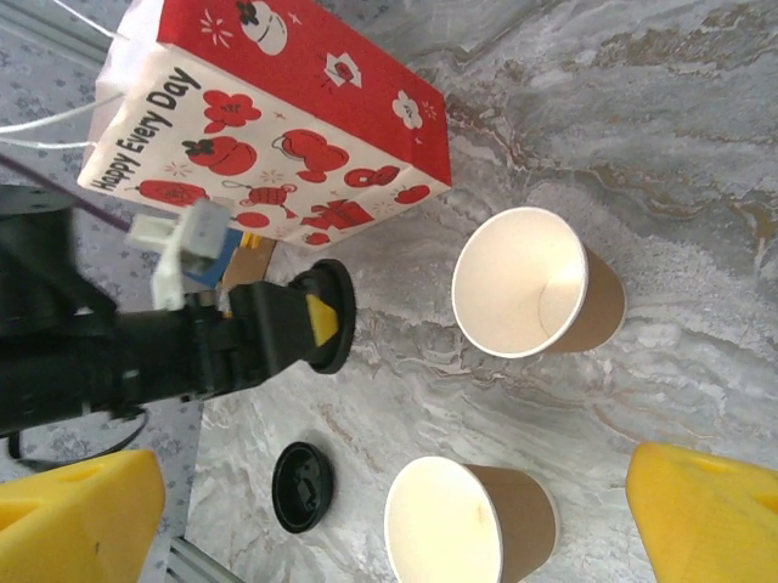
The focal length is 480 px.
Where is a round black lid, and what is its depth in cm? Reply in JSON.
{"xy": [347, 301], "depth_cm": 34.4}
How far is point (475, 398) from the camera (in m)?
0.384
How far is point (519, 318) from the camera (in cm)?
33.2
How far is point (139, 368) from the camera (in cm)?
26.3
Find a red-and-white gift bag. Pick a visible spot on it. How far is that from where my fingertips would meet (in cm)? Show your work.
Where the fingertips would meet: pixel (396, 471), depth ≈ 9.3 cm
Red-and-white gift bag: pixel (280, 134), depth ≈ 36.1 cm
Forward = object depth − fingertip depth = 36.1 − 9.3 = 26.8 cm
Right of the fingertips ≈ -8.5 cm
Down from the fingertips ≈ -15.6 cm
Straight-line distance = √(forward² + right² + down²) = √(26.8² + (-8.5)² + (-15.6)²) = 32.2 cm
